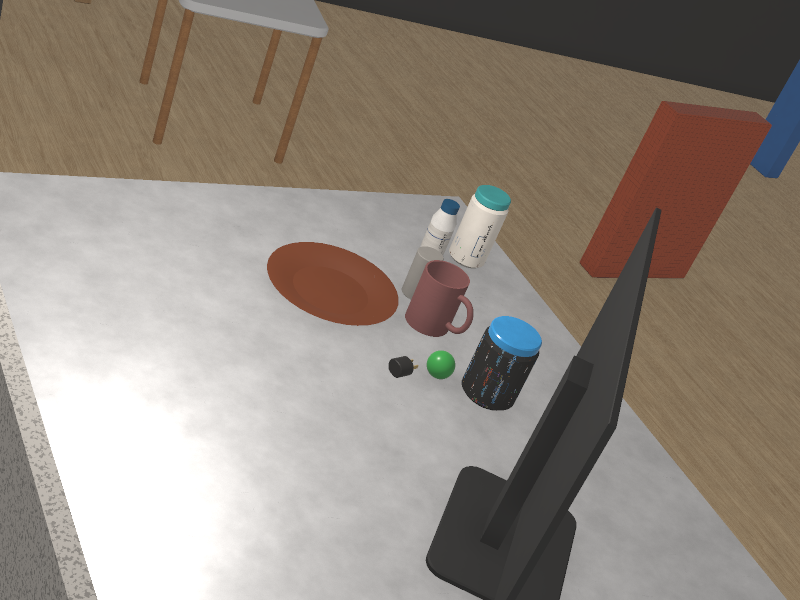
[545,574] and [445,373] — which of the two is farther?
[445,373]

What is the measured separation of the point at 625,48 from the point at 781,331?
2082mm

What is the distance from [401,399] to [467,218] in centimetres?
44.6

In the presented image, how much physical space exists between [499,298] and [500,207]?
0.155m

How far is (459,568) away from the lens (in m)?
1.372

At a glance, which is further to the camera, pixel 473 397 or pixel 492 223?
pixel 492 223

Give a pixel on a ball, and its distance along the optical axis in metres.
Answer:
(440, 364), 1.662 metres

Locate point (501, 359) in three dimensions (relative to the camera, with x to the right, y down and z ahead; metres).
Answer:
(0.144, 0.084, 1.616)

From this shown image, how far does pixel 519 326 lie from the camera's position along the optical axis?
1653 mm

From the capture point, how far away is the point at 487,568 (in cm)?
138.8

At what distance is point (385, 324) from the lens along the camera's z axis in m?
1.759

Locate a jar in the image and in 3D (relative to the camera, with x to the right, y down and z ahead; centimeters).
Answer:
(501,363), at (14.4, 9.0, 161.9)

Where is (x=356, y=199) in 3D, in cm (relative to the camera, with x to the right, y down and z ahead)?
(-7.8, -18.1, 205.1)

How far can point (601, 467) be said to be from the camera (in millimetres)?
1649

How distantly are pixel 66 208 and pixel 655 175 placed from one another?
215.3 cm

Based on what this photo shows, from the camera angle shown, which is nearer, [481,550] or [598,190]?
[481,550]

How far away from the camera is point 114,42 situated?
3.842m

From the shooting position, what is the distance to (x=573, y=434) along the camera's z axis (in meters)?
1.230

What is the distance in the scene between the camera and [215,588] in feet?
4.060
